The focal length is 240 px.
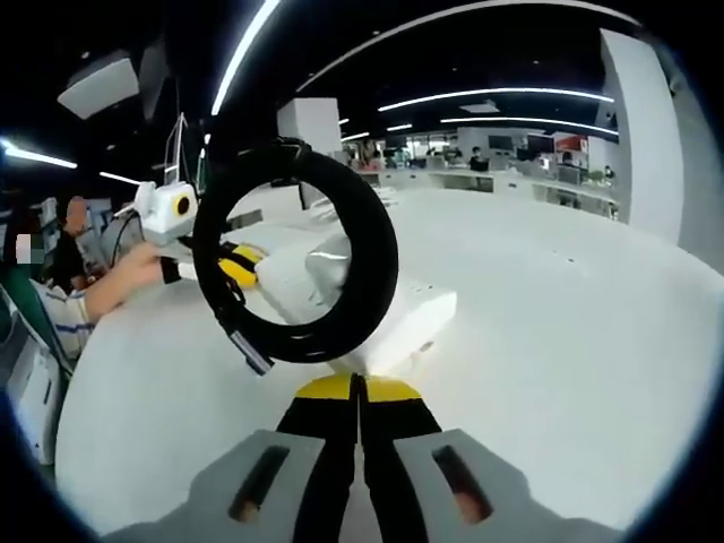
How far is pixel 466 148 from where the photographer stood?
4.287 m

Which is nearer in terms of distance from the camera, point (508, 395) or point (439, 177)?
point (508, 395)

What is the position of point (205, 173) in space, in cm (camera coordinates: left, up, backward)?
(103.6, 65.7, -128.2)

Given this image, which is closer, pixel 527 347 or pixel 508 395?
pixel 508 395

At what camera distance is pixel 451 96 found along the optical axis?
3.673m

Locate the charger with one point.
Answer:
[339, 265]

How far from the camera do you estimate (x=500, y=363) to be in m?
0.125

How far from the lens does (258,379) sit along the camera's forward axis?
13.8 centimetres

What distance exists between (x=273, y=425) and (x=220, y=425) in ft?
0.116

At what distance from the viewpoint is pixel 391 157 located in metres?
4.159

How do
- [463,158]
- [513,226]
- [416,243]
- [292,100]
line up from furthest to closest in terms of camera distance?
[463,158] > [292,100] > [513,226] > [416,243]

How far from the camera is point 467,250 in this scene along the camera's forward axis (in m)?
0.292

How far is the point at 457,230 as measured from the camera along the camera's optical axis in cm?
37.2

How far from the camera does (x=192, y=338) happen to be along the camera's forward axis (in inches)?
7.05

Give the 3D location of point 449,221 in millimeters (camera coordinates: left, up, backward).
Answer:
(-174, 95, -430)

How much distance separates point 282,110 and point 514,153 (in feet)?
15.962

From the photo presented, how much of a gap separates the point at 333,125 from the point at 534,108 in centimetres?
417.8

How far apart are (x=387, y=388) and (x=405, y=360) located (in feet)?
0.124
